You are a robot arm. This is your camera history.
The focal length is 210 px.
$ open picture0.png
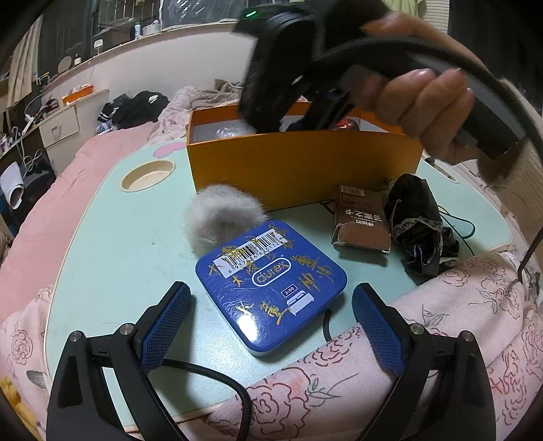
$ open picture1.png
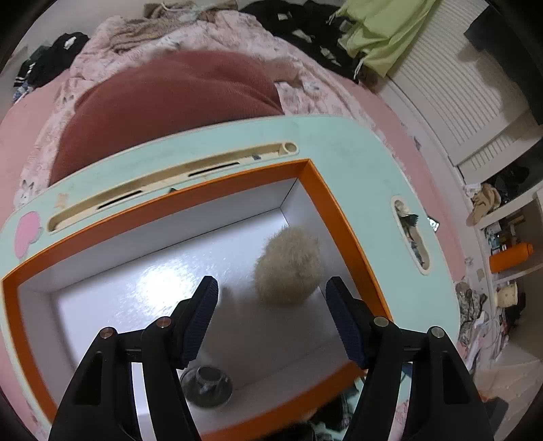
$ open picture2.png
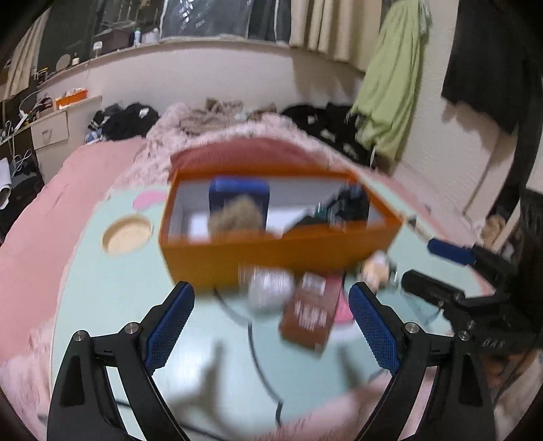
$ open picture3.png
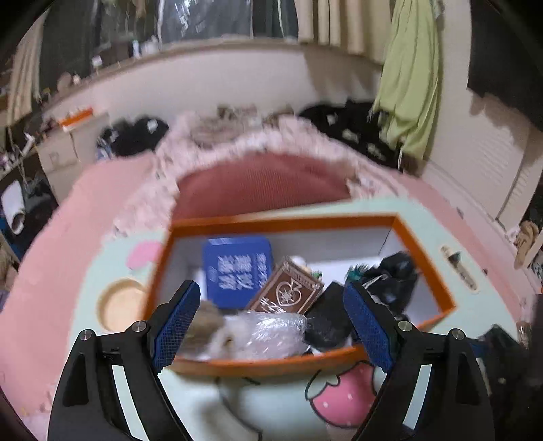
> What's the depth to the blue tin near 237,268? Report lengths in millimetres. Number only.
178
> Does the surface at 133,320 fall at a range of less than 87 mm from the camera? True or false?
false
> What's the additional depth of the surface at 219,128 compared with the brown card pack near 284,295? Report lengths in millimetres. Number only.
732
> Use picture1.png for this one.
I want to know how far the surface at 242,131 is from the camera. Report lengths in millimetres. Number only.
200
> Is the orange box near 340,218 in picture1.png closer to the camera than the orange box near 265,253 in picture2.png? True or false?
true
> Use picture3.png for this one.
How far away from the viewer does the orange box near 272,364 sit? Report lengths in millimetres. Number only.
101
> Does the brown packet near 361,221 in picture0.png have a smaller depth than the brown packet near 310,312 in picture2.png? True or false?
true
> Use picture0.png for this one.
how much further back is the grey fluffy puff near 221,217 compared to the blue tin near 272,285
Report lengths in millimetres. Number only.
23
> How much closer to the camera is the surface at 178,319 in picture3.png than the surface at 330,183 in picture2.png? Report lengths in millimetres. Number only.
211
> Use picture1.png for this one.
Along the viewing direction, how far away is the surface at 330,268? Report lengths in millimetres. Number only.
146
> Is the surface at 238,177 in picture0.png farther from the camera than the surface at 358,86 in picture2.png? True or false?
false
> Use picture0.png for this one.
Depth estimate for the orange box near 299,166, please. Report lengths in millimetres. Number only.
147
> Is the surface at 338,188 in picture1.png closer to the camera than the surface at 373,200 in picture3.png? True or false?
true
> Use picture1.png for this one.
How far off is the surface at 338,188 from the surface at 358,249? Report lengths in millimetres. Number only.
100
